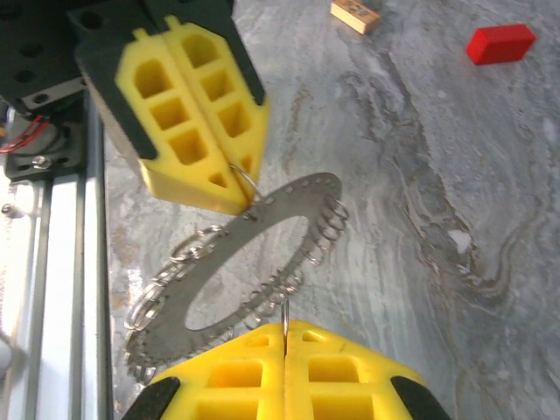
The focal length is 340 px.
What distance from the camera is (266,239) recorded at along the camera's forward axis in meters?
0.29

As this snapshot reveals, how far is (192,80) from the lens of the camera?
4.41 inches

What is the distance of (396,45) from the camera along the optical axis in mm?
422

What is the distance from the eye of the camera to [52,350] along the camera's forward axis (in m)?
0.25

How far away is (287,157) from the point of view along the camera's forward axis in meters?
0.33

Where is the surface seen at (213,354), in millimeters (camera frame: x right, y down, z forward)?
(-15, 31, 73)

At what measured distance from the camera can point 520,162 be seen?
1.095ft

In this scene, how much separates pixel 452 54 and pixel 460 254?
0.27 metres

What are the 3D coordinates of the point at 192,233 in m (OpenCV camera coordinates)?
(-0.076, 0.020, 0.293)

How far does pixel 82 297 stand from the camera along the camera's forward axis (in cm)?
26.6

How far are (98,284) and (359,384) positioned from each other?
10.48 inches

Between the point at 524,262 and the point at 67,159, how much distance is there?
0.42m

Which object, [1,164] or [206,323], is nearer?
[206,323]

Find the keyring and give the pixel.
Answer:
[163, 322]

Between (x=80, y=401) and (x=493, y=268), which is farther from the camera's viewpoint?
(x=493, y=268)

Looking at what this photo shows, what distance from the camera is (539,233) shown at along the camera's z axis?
0.971ft

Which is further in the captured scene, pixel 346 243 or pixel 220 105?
pixel 346 243

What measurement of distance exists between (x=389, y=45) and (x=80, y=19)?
15.84 inches
